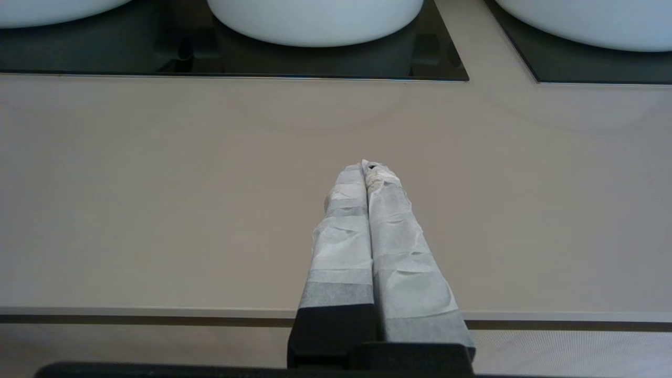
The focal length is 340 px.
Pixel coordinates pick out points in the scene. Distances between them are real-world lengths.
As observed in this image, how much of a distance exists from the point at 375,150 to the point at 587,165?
195 mm

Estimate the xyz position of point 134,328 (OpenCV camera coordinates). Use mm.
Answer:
(-131, 89, 215)

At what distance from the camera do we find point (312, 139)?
1.053 feet

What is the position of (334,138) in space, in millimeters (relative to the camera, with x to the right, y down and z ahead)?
(-3, -50, 323)

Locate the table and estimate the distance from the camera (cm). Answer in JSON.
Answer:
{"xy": [157, 184], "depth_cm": 28.5}

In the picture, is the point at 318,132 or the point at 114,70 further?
the point at 114,70

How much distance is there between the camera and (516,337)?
219mm

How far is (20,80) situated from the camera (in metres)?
0.373

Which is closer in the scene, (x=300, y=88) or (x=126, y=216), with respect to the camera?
(x=126, y=216)

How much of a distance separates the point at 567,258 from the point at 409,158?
145 millimetres

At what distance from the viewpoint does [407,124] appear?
336 millimetres

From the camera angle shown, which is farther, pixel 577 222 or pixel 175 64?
pixel 175 64

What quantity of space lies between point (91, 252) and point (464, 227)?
0.281m

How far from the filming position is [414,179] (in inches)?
11.54

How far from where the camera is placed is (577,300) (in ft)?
0.748

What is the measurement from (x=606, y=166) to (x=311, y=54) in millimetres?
330

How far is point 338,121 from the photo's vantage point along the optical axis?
0.338m

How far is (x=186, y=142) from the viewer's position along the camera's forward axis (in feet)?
1.039
